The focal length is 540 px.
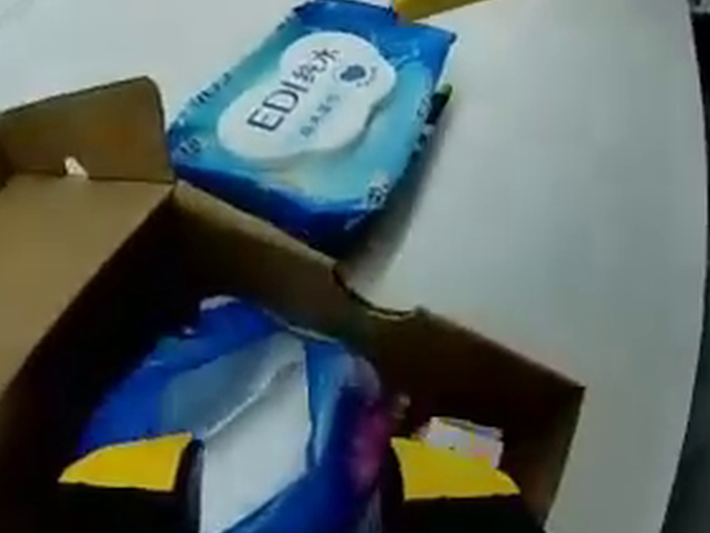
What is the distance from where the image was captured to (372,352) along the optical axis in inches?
7.32

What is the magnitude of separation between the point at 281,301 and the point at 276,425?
44 mm

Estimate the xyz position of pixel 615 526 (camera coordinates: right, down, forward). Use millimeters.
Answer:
(129, 129, 216)

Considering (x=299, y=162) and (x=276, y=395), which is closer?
(x=276, y=395)

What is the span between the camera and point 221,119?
10.26 inches

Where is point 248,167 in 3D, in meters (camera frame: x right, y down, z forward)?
(-0.050, -0.046, 0.245)

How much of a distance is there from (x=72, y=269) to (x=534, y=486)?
163 mm

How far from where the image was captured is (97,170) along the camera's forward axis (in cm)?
19.8

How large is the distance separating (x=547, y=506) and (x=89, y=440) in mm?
145

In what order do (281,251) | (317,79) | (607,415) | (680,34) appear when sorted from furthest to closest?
1. (680,34)
2. (317,79)
3. (607,415)
4. (281,251)

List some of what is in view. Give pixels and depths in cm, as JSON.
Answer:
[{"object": "brown cardboard shoe box", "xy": [496, 375], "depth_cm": 16.5}, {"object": "blue soft tissue pack", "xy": [269, 483], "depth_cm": 16.1}]

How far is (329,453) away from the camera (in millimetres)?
163

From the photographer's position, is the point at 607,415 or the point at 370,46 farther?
the point at 370,46

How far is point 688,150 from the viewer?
1.168 ft

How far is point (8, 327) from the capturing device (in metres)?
0.15

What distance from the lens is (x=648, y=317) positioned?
276 millimetres

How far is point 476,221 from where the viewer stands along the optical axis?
29.3 cm

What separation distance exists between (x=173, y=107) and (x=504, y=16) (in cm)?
28.6
